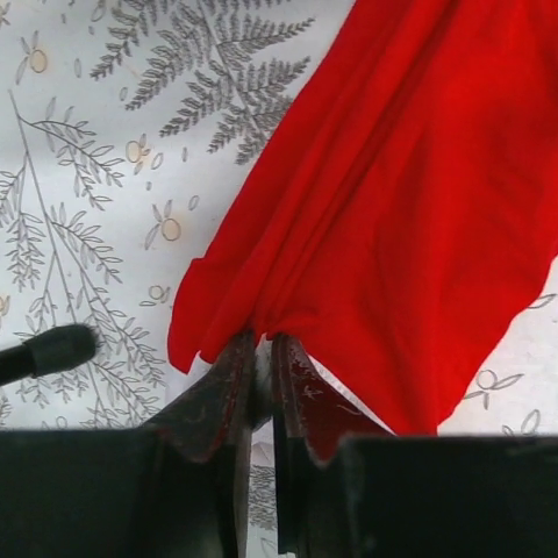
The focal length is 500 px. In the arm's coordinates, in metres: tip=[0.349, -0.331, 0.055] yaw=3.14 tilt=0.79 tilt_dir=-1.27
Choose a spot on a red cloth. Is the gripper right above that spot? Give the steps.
Red cloth: pixel (474, 105)
Spot straight below the gripper: (302, 321)
Error right in the picture ≈ 0.057 m
Error up in the picture ≈ 0.073 m
Picture right, in the arm's axes = (cos(yaw), sin(yaw)) = (cos(3.14), sin(3.14)) = (-1.000, 0.002)
Picture up, in the arm's axes = (-sin(yaw), cos(yaw)) = (-0.002, -1.000)
Move = error right × picture right + error up × picture up = 0.057 × (-1.000, 0.002) + 0.073 × (-0.002, -1.000) = (-0.057, -0.073) m
Target = tip + move = (0.349, -0.331) + (-0.057, -0.073) = (0.292, -0.404) m
Distance to move = √((-0.057)² + (-0.073)²) = 0.093 m
Lined up (within 0.02 m)? 0.093 ≥ 0.02, so no
